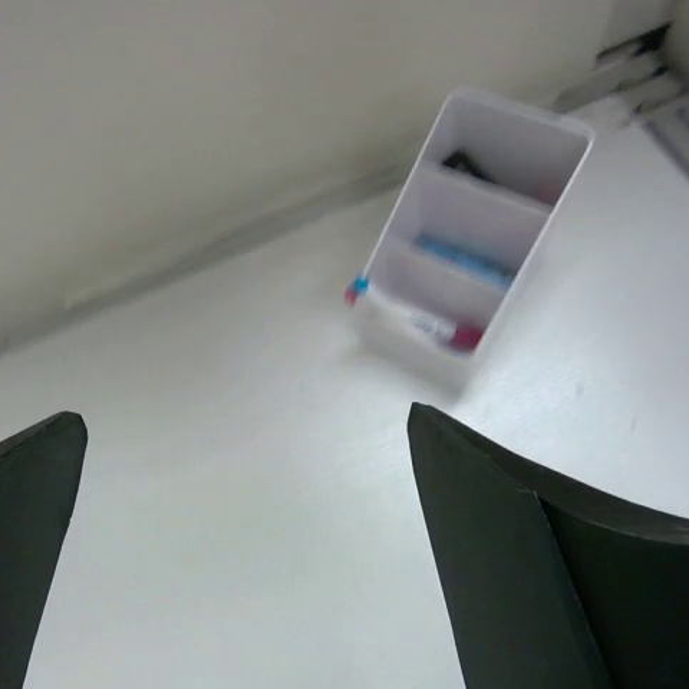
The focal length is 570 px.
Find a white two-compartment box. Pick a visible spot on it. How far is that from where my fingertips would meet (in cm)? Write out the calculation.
Where the fingertips would meet: at (245, 422), depth: about 14.9 cm
White two-compartment box: at (528, 150), depth: about 37.7 cm
Forward = object depth - fingertip depth = 37.7 - 14.9 = 22.8 cm
Right of the fingertips: about 18.2 cm
Down from the fingertips: about -15.2 cm
Total distance = sqrt(forward^2 + right^2 + down^2) = sqrt(22.8^2 + 18.2^2 + (-15.2)^2) = 32.9 cm
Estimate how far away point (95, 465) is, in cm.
48.2
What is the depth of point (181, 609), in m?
0.421
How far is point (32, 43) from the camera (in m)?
0.332
